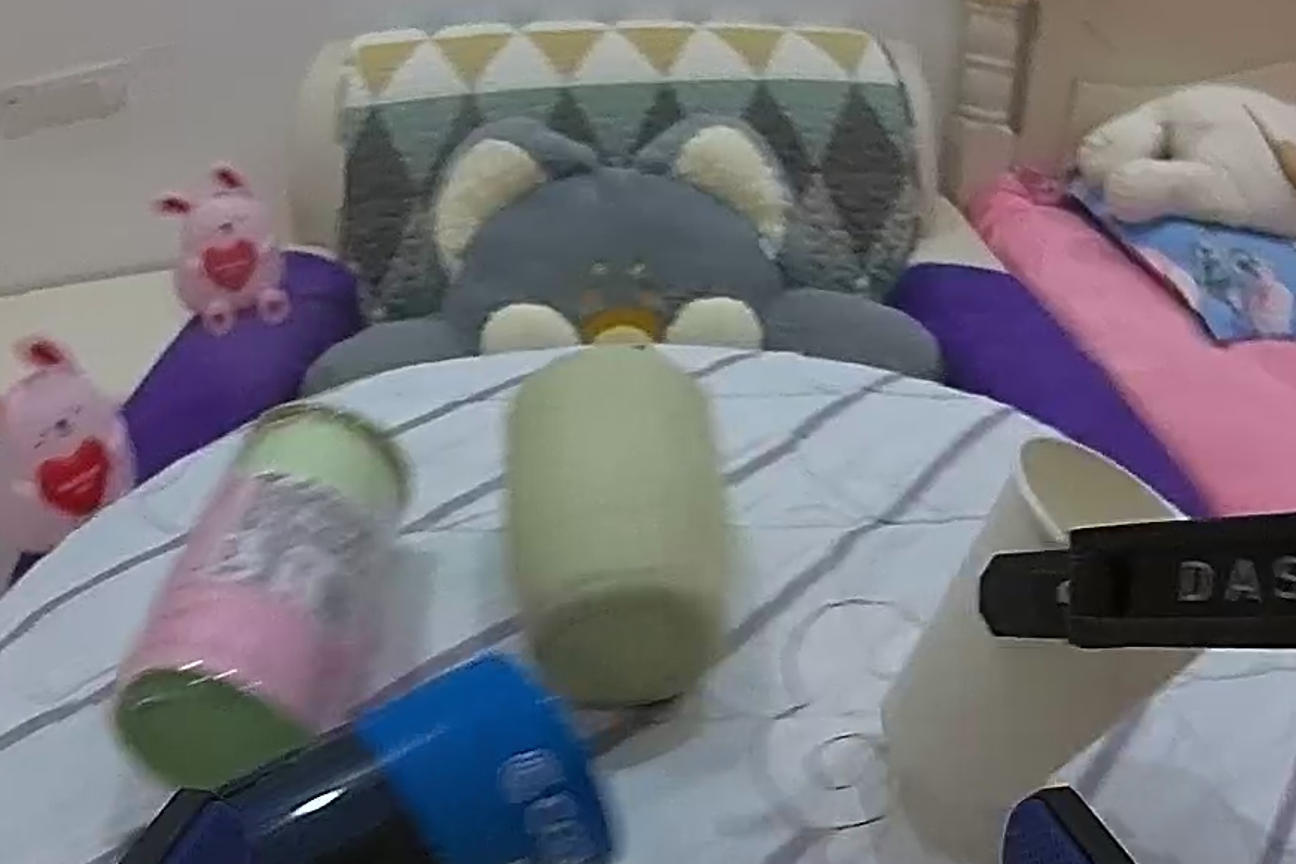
Width-wise, the pale green cup comes in at 70 mm.
A ruler laid along the pale green cup would read about 122 mm.
The segment joining the pale green cup located at (619, 552) and the round striped quilt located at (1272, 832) has a length of 224 mm.
The pale green cup has a depth from the camera of 251 mm.
